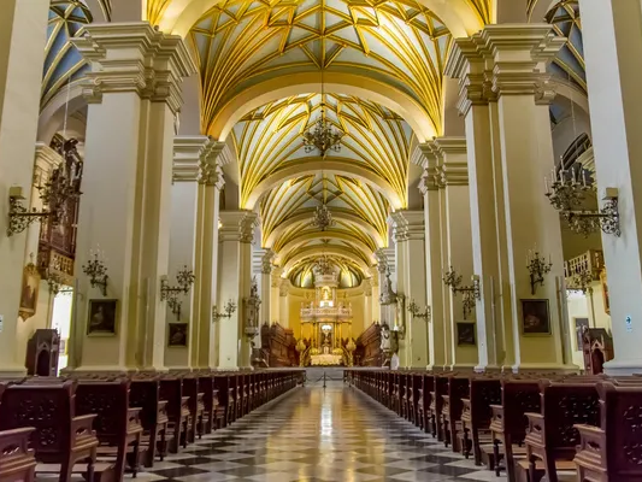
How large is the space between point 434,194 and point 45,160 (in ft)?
33.9

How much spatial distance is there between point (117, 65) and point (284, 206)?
20002 mm

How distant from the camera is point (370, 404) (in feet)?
48.2

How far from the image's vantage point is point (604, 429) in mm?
2683

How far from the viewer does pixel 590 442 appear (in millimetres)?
2920

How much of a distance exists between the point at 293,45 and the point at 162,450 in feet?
41.6

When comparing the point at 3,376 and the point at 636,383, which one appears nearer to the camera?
the point at 636,383

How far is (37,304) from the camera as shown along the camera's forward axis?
16.0m

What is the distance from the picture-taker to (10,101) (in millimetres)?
5235

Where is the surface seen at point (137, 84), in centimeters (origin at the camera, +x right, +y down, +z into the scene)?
(-296, -252, 955)

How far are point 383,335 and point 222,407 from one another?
1719 centimetres

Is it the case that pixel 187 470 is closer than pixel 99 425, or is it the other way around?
pixel 99 425

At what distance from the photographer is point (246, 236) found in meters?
20.7

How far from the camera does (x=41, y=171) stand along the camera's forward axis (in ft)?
51.8

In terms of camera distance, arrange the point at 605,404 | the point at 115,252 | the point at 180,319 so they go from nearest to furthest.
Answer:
1. the point at 605,404
2. the point at 115,252
3. the point at 180,319

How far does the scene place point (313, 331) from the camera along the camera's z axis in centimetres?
4263

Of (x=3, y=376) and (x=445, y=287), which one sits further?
(x=445, y=287)

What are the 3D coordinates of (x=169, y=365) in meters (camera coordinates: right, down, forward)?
(-3.10, 2.55, 12.05)

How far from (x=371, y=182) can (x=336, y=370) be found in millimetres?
16142

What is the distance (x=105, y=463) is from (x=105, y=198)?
17.6ft

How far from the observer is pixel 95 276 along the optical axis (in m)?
8.73

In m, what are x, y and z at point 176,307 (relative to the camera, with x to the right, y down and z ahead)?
(-3.03, 1.40, 12.38)

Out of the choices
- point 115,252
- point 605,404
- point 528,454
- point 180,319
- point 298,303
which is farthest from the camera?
point 298,303
